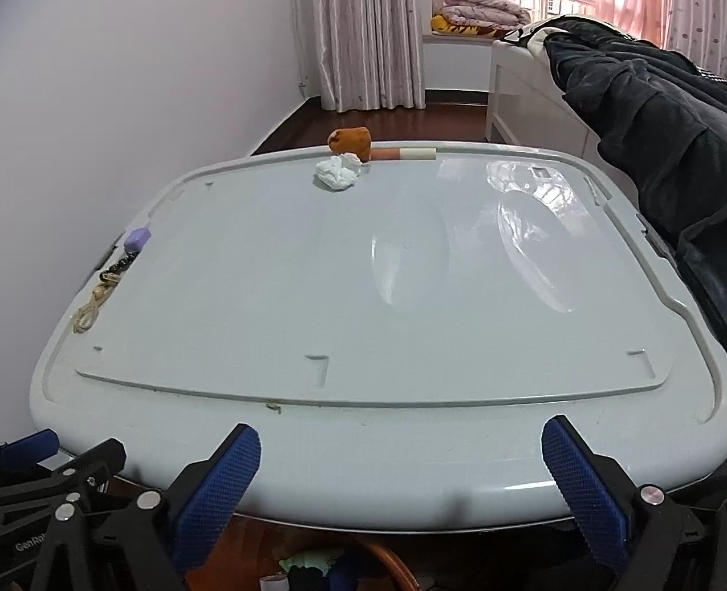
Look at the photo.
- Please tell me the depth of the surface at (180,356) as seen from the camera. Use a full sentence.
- From where the picture was taken, the surface at (180,356) is about 23.0 centimetres away.
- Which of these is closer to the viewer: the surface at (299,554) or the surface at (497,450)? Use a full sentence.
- Between the surface at (299,554) and the surface at (497,450), the one closer to the camera is the surface at (497,450).
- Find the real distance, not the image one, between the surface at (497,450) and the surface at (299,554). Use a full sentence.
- Between the surface at (497,450) and the surface at (299,554), the distance is 36.1 centimetres.
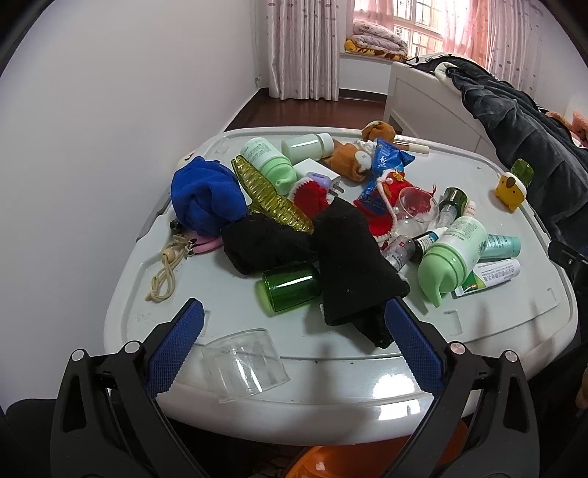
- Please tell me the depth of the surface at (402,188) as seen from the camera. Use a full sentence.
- From where the picture was taken, the surface at (402,188) is about 21.1 centimetres away.
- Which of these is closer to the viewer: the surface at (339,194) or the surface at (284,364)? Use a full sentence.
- Between the surface at (339,194) and the surface at (284,364), the one closer to the camera is the surface at (284,364).
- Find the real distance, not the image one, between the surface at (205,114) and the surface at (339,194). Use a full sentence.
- Between the surface at (205,114) and the surface at (339,194), the distance is 79.9 centimetres.
